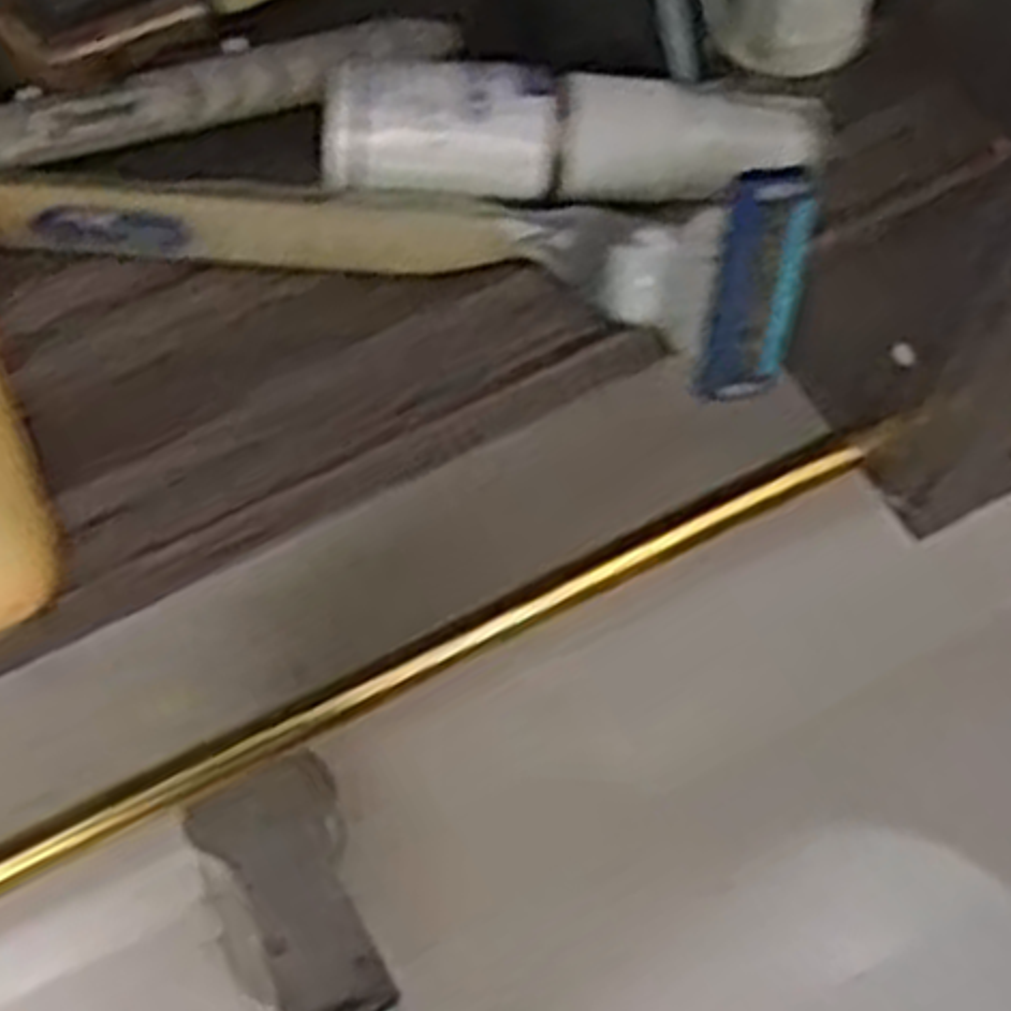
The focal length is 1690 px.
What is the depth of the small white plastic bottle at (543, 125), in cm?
26.9
